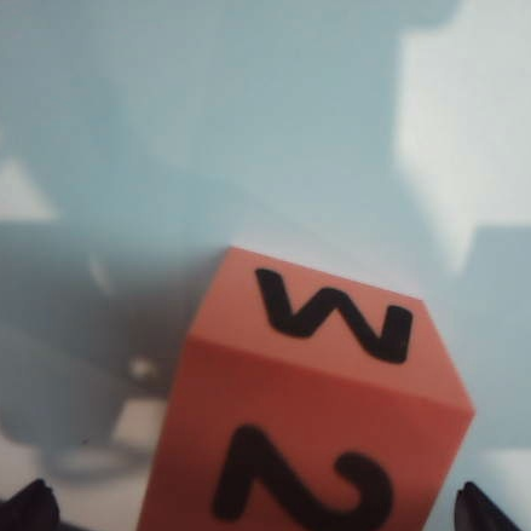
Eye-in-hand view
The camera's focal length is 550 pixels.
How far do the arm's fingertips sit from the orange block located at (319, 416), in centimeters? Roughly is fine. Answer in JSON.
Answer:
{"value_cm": 2}
